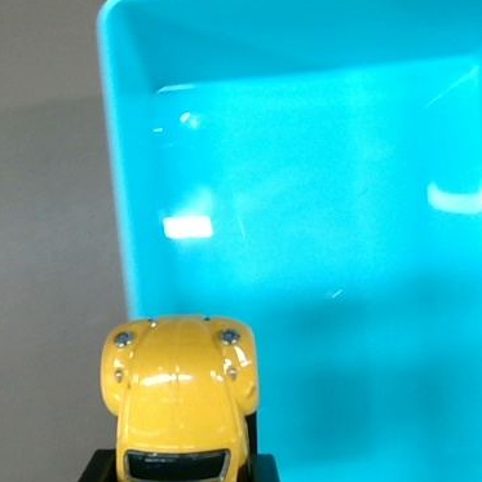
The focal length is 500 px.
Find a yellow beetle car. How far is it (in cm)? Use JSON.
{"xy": [177, 458], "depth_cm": 13.9}
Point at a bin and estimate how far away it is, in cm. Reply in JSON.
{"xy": [124, 226], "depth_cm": 23.9}
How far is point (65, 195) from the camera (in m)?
0.336
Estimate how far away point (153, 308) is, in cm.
27.9
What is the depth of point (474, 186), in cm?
33.5
